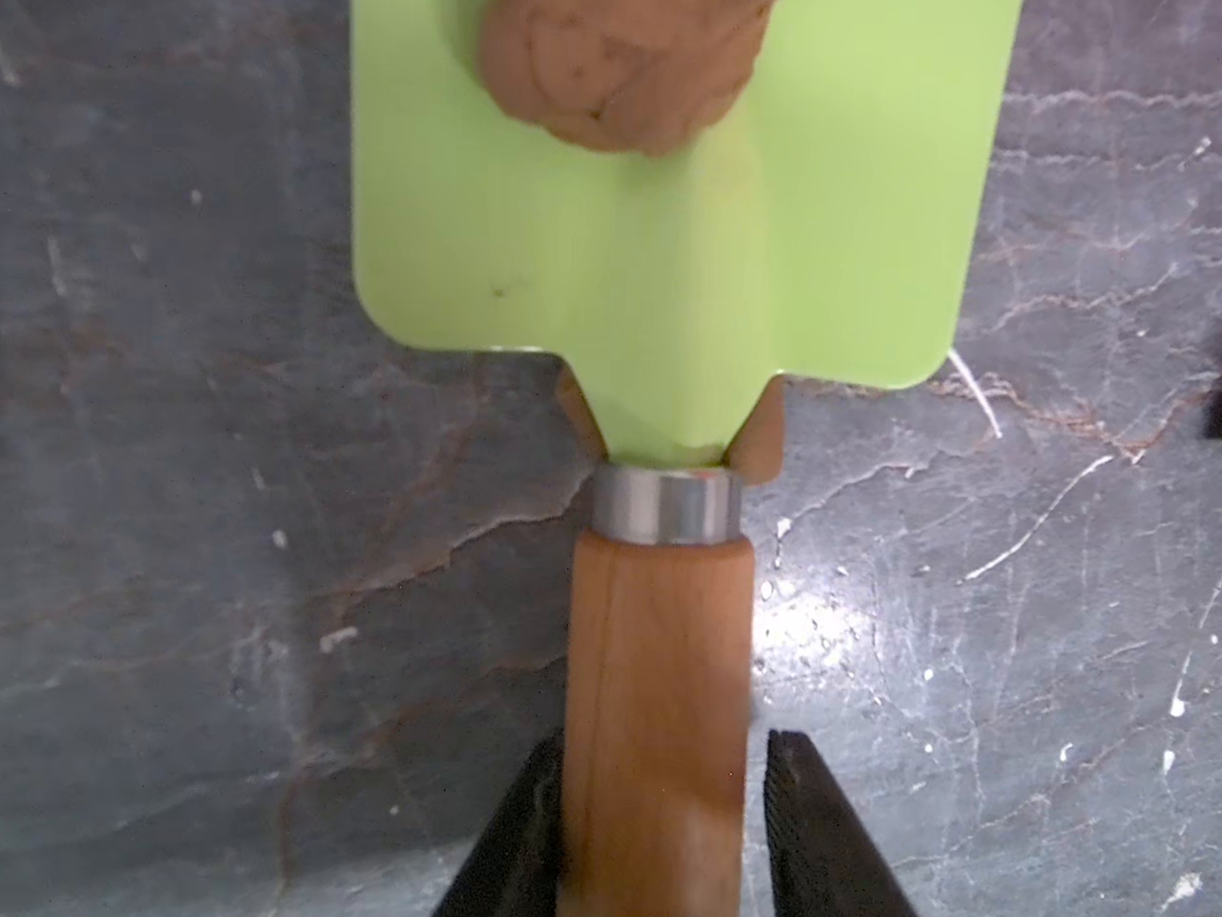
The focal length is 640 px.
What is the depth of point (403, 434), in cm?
7.8
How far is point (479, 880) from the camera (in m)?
0.07
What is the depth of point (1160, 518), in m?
0.12
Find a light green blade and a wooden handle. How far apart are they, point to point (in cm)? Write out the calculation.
Light green blade: at (776, 250), depth ≈ 7.9 cm
Wooden handle: at (674, 823), depth ≈ 7.0 cm
Difference in the image plane ≈ 6.2 cm
Depth difference = 7.9 - 7.0 = 0.9 cm
Distance = √(difference in the image plane² + depth difference²) = √(6.2² + 0.9²) = 6.3 cm
